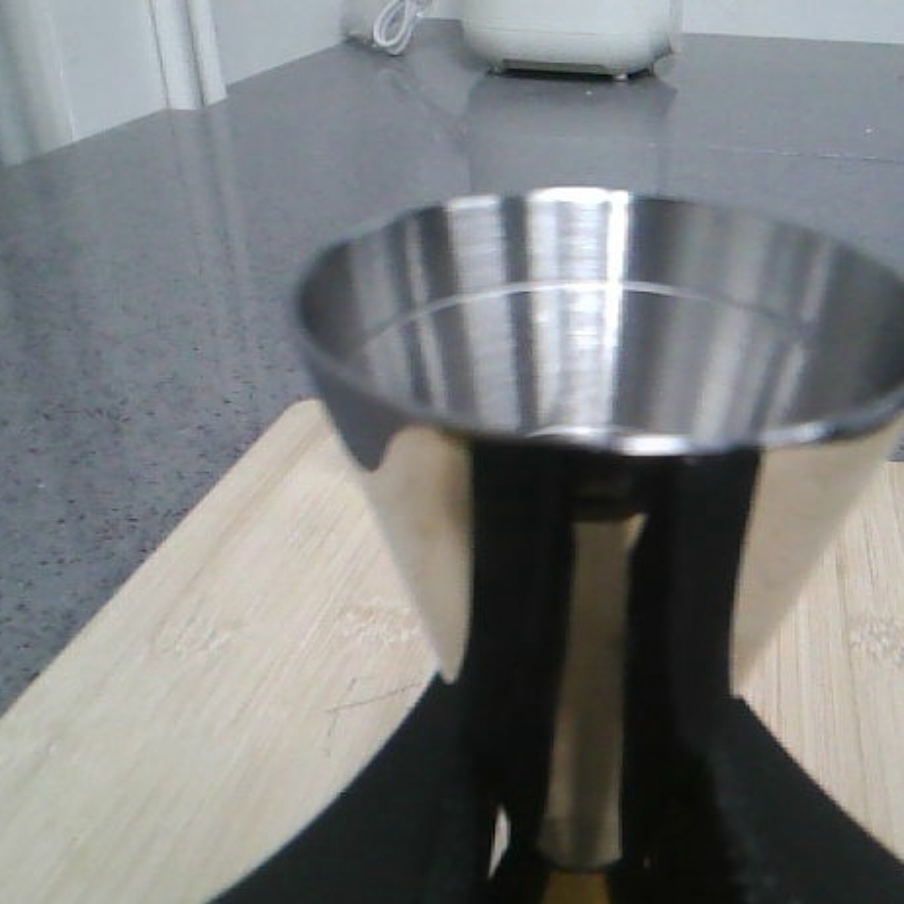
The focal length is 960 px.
how should the end effector move to reach the jigger, relative to itself
Answer:
Right by 4 millimeters / up by 39 millimeters / back by 4 millimeters.
